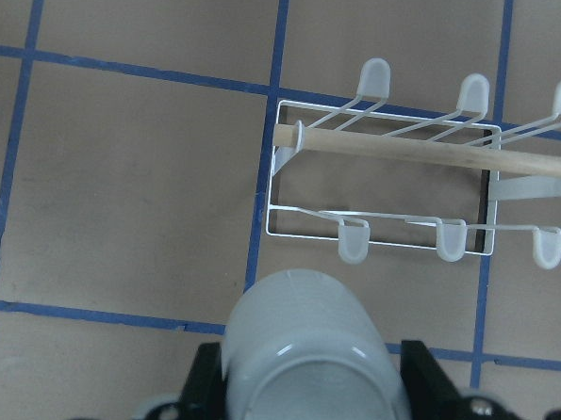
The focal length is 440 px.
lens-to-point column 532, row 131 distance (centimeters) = 45
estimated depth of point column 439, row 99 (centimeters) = 44
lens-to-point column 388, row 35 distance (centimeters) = 44
